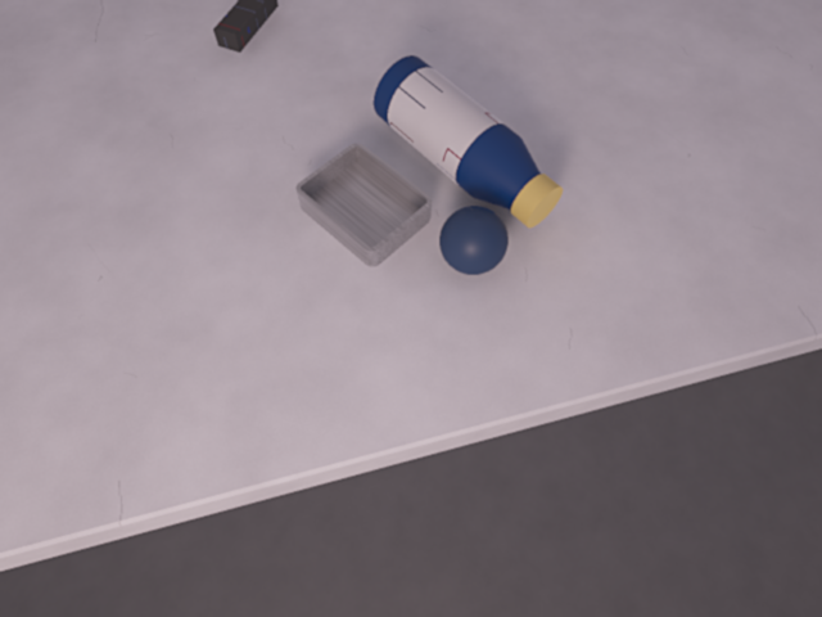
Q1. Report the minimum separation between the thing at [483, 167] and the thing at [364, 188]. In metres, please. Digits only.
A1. 0.02

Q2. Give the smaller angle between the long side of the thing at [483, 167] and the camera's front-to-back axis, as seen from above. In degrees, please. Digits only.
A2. 44

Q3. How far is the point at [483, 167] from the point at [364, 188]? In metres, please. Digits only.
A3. 0.08

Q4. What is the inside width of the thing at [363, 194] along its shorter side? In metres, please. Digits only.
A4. 0.05

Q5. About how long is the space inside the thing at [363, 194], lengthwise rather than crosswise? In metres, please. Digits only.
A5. 0.06

